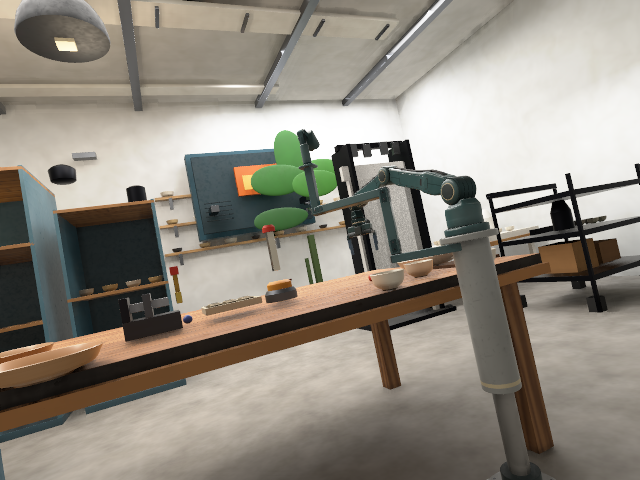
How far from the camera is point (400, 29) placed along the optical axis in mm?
5564

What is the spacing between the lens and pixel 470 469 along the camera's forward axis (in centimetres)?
150.3

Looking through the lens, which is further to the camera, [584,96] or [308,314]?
[584,96]

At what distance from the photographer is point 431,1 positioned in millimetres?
5051

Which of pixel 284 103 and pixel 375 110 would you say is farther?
pixel 375 110

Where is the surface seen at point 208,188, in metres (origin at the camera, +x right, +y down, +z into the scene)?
(-1.776, -0.820, 6.058)

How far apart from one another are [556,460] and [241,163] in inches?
226.03

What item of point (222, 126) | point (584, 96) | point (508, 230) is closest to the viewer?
point (584, 96)

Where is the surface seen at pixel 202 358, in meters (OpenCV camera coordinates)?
(-0.304, 0.307, 0.984)

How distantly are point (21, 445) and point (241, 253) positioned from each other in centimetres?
395.9

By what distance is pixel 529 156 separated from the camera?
556.0 centimetres

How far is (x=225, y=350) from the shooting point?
101.6 centimetres

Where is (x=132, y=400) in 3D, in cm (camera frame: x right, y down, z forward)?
(-172.1, 147.3, 349.1)

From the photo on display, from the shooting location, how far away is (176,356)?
3.245 ft

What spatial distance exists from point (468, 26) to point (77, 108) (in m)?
6.128

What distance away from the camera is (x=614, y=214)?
4667 millimetres

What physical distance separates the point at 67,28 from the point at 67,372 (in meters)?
3.605

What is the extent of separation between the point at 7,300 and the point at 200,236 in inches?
99.63

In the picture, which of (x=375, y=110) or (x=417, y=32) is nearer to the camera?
(x=417, y=32)

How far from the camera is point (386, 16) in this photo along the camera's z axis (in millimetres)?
5182

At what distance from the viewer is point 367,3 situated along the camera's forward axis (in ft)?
15.845

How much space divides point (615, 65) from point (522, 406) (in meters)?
4.715

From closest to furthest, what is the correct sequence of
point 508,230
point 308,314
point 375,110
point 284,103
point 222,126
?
point 308,314 < point 508,230 < point 222,126 < point 284,103 < point 375,110
